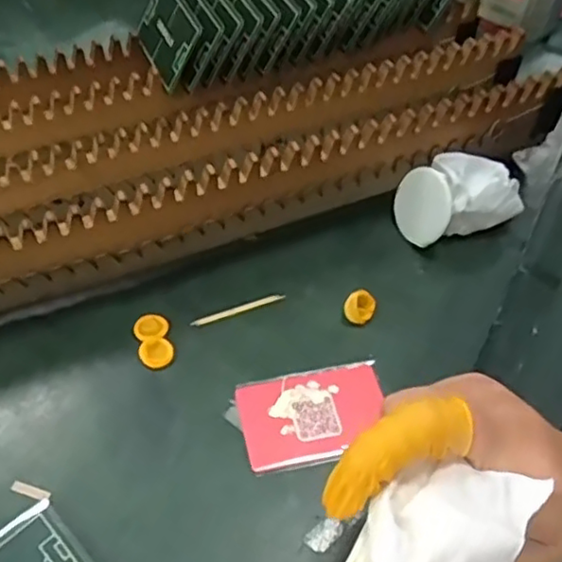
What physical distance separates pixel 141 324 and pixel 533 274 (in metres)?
0.277

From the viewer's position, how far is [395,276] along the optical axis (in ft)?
1.462

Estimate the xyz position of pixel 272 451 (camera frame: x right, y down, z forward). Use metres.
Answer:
(-0.005, 0.097, 0.361)

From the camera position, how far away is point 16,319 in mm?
409

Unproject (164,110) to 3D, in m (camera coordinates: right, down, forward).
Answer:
(-0.085, -0.124, 0.466)

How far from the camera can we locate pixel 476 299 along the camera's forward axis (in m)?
0.445

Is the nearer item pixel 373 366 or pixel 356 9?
pixel 373 366

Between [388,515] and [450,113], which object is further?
[450,113]

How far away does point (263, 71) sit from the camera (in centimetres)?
47.4

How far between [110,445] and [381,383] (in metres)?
0.166

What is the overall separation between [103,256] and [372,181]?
0.190 meters

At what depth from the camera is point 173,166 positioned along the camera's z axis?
43.7 centimetres

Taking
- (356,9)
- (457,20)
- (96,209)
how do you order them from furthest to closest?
(457,20)
(356,9)
(96,209)

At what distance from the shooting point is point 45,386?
0.381 metres

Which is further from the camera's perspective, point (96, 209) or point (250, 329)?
point (250, 329)

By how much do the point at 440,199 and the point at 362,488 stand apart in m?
0.262

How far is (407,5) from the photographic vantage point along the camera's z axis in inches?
19.36

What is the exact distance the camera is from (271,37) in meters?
0.456

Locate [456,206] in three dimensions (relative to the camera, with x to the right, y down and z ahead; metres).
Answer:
(0.120, -0.051, 0.448)

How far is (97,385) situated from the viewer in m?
0.383

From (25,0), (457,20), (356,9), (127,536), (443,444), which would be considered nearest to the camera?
(443,444)

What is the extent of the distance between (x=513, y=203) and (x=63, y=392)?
0.324m

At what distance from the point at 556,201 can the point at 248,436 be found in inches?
12.27
